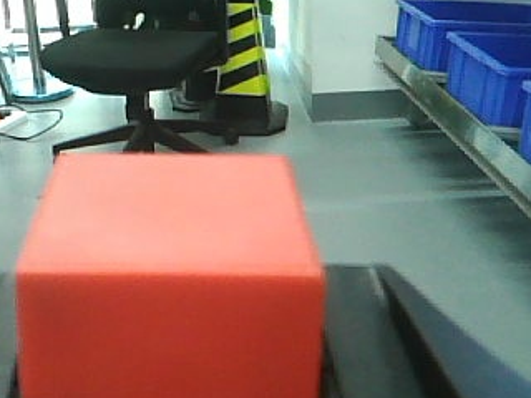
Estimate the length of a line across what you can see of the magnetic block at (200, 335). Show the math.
Actual size ≈ 3.1 cm
Edge pixels: (17, 335), (322, 335)
Apparent size = 322 - 17 = 305 px
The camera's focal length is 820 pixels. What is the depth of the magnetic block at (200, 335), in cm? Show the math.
Distance = focal length · actual size / apparent size = 820 · 3.1 / 305 = 8.3 cm
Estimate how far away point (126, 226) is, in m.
0.09
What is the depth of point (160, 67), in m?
2.28
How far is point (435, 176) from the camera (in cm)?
249.9
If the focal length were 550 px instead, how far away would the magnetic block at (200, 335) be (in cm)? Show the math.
Distance = focal length · actual size / apparent size = 550 · 3.1 / 305 = 5.6 cm
